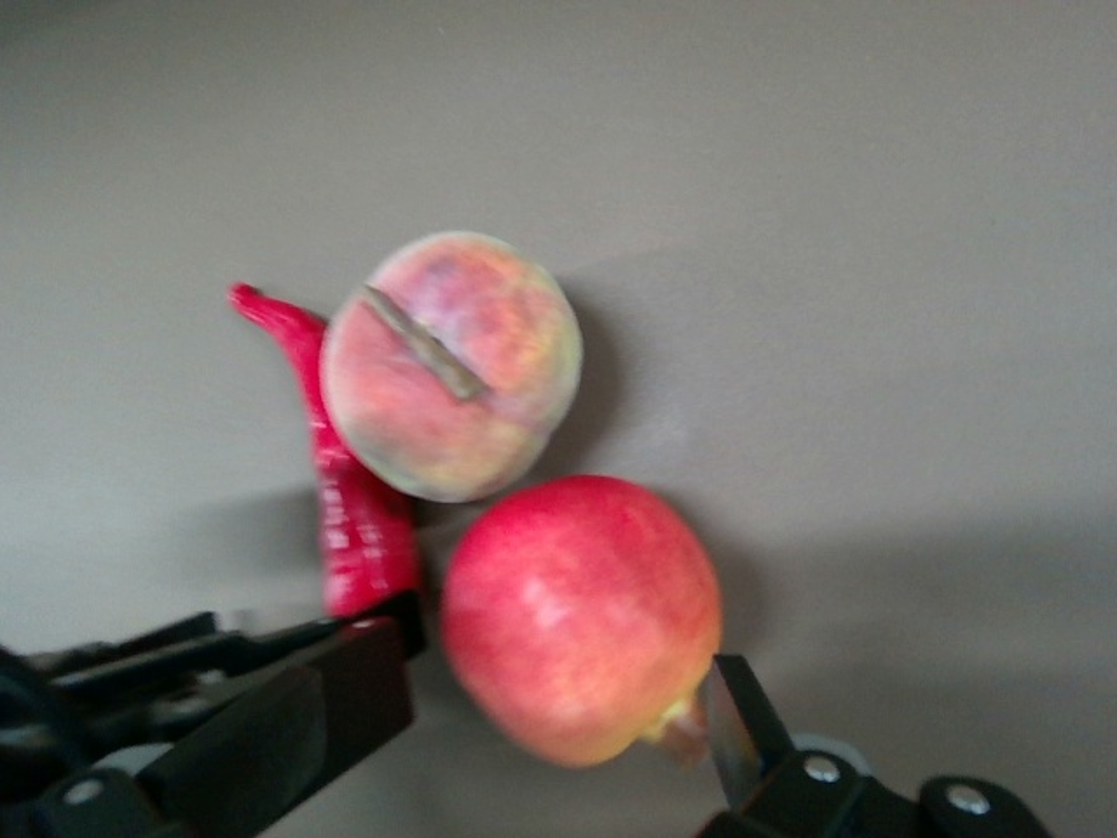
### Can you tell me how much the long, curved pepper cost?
I can't tell what the pepper cost just from looking at it.

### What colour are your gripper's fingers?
My gripper's fingers are black.

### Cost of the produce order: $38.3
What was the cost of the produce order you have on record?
The produce order cost $38.3.

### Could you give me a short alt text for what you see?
A chili pepper, a peach-like fruit and a pomegranate rest on a plain grey surface near a robot gripper.

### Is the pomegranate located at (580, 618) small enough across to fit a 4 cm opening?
nope

